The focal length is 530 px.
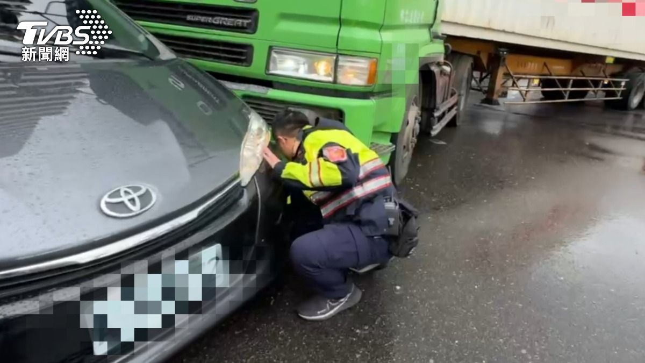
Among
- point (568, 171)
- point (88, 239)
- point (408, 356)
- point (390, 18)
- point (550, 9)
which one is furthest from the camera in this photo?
point (550, 9)

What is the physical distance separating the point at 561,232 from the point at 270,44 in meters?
2.47

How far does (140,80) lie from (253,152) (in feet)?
1.88

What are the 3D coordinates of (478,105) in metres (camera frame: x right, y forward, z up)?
(2.89, 9.87, 1.42)

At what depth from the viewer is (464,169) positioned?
17.2 feet

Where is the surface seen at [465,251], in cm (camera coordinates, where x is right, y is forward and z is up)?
(91, 339, -45)

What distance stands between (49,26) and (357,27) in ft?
5.18

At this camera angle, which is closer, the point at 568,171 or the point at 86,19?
the point at 86,19

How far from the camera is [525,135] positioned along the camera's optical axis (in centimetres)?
730

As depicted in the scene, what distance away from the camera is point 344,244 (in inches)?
93.5

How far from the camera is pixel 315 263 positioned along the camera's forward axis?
235cm

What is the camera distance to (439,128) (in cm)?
531

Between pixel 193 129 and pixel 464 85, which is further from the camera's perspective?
pixel 464 85

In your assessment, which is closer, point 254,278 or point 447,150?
point 254,278

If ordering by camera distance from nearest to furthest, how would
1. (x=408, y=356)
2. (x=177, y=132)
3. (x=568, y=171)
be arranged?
(x=177, y=132) → (x=408, y=356) → (x=568, y=171)

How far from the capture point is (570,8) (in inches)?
286

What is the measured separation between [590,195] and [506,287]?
7.63 feet

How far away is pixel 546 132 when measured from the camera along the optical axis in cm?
777

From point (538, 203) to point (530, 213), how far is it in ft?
1.01

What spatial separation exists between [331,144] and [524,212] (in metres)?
2.50

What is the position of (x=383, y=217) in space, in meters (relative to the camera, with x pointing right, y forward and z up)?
(0.28, 2.41, -0.16)

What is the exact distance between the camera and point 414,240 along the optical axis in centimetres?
253

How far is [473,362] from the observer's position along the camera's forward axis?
2.34 m
